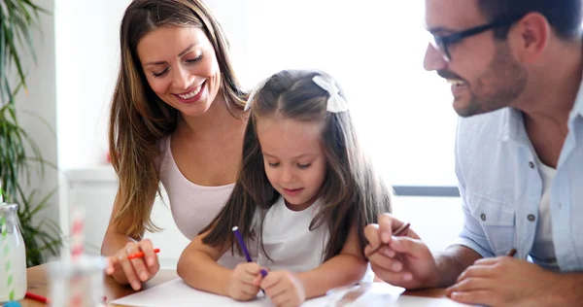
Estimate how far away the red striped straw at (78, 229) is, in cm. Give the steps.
Edges: (77, 207), (76, 258)
True size parallel to the image plane ≈ 4.5 cm
Size in the image = √((77 - 76)² + (258 - 207)²) = 51 px
Focal length ≈ 680 px
Depth = focal length × true size / size in the image = 680 × 4.5 / 51 = 60.0 cm
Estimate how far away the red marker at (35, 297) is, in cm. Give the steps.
Edges: (25, 294), (48, 301)
True size parallel to the image plane ≈ 4.5 cm
Size in the image = √((48 - 25)² + (301 - 294)²) = 24 px
Depth = focal length × true size / size in the image = 680 × 4.5 / 24 = 127.5 cm
